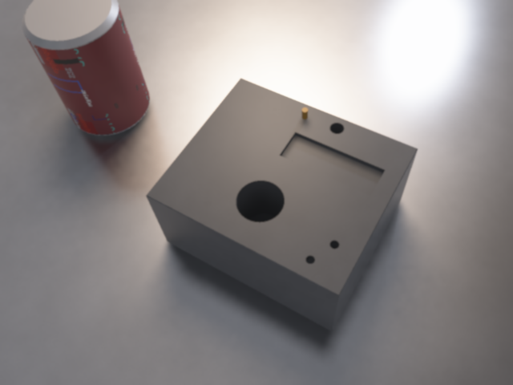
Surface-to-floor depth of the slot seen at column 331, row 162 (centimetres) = 0.4
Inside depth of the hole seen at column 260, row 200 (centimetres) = 4.6
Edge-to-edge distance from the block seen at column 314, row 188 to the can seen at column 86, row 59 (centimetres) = 9.2
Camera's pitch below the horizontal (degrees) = 58
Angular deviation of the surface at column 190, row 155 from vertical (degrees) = 90
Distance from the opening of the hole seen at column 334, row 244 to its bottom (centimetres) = 1.0
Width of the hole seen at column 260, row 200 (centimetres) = 3.2
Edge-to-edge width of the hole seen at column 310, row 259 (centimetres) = 0.6
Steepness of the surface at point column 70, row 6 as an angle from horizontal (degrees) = 0
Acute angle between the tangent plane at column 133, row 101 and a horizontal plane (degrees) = 90
